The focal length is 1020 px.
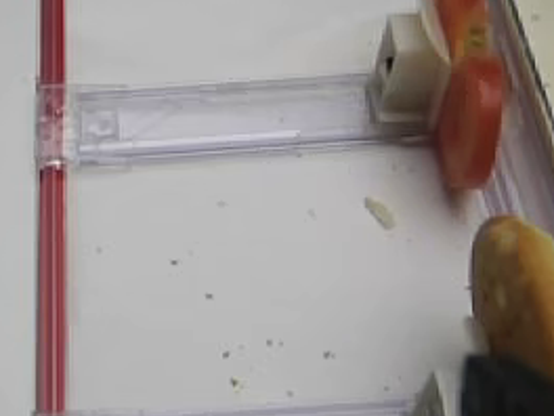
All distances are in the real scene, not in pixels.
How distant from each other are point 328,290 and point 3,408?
0.120 metres

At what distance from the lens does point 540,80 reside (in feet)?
1.295

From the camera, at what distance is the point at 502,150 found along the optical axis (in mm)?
399

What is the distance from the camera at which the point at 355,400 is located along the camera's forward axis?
349mm

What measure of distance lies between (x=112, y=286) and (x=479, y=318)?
128mm

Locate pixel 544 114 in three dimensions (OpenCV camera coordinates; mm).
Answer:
(96, -34, 387)

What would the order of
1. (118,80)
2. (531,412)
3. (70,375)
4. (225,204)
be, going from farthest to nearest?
(118,80) → (225,204) → (70,375) → (531,412)

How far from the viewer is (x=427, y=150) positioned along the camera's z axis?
1.329 ft

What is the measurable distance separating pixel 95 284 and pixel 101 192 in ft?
0.131

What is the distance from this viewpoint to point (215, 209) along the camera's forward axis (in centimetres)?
38.5

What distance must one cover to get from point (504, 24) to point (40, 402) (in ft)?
0.764

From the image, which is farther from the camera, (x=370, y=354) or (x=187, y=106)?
(x=187, y=106)

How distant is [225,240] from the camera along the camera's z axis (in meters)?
0.378

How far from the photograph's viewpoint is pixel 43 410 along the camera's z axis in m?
0.338

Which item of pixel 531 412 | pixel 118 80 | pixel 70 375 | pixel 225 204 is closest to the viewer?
pixel 531 412

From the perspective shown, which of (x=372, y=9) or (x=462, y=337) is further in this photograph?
(x=372, y=9)

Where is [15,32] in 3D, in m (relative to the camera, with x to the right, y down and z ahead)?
(-0.111, -0.075, 0.427)

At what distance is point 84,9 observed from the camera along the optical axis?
43.6 cm

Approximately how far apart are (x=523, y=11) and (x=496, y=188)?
9.3 cm

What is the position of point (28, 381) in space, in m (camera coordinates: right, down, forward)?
(-0.084, 0.059, 0.344)

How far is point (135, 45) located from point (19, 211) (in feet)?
0.302

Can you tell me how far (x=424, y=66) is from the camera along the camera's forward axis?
1.239ft

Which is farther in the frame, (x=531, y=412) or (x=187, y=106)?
(x=187, y=106)
